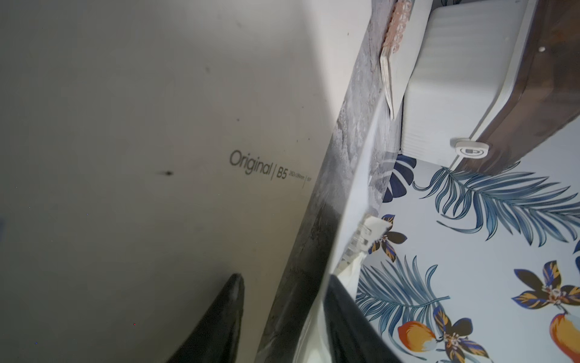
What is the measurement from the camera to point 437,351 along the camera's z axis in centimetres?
53.7

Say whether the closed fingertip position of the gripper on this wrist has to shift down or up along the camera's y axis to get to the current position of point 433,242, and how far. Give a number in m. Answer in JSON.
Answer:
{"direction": "down", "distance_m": 0.139}

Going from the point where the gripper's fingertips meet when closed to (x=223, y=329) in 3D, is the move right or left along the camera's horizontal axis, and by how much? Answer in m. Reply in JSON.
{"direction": "left", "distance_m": 0.019}

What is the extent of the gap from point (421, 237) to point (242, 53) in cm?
70.5

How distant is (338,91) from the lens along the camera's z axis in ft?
0.464

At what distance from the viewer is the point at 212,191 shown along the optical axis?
0.247 ft

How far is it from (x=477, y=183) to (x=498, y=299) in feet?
0.886

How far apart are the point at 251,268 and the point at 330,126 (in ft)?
0.333

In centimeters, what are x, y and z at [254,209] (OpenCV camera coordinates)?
(-1.6, 1.7, 9.9)

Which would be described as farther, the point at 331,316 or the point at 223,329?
the point at 331,316

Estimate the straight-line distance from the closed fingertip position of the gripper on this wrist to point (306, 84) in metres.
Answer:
0.094

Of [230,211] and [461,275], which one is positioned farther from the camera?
[461,275]

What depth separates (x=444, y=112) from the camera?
1.208 ft

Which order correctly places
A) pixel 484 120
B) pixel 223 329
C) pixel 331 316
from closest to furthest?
pixel 223 329 < pixel 331 316 < pixel 484 120

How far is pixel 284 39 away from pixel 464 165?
606mm

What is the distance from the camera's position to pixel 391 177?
0.664 meters

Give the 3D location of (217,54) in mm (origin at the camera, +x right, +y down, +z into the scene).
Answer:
(-21, -34, 63)

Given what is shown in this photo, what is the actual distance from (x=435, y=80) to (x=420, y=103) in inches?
1.90

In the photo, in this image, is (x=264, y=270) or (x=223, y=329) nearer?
(x=223, y=329)

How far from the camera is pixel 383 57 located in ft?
0.673

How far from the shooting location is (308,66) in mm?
104

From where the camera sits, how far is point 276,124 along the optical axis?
95 mm

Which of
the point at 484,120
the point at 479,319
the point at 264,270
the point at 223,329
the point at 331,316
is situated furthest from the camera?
the point at 479,319

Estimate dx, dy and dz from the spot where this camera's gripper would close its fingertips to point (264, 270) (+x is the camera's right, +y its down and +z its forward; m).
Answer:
(-0.014, 0.006, 0.028)

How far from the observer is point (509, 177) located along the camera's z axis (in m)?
0.525

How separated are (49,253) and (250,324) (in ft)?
0.375

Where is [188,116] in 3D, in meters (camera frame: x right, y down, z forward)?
(-0.029, -0.016, 0.061)
